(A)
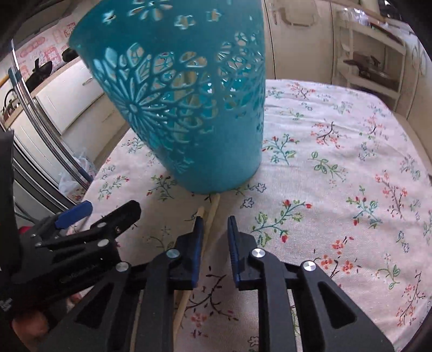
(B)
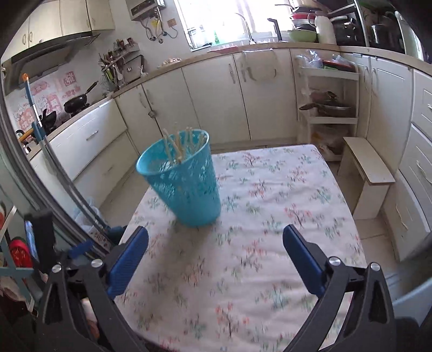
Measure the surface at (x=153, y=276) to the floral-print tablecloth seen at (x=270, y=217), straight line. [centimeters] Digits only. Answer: 24.8
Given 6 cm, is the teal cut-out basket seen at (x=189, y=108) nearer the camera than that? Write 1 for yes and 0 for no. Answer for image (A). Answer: 0
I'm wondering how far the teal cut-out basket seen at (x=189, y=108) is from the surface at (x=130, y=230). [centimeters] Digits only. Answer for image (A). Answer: 12.9
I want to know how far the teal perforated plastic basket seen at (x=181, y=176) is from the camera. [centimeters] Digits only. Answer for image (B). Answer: 23.3
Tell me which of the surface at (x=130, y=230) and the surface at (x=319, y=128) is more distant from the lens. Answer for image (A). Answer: surface at (x=319, y=128)
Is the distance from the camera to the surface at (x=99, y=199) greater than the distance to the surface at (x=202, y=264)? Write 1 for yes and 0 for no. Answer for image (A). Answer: 1
